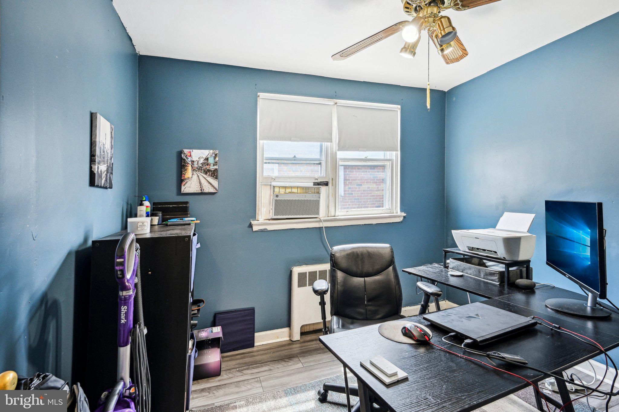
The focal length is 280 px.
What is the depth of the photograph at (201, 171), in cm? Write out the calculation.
Edges: (199, 149), (199, 193)
Physical size ~ 35.8 cm
Apparent size = 193 - 149 = 44 px
Depth = focal length * physical size / apparent size = 280 * 35.8 / 44 = 227.8 cm
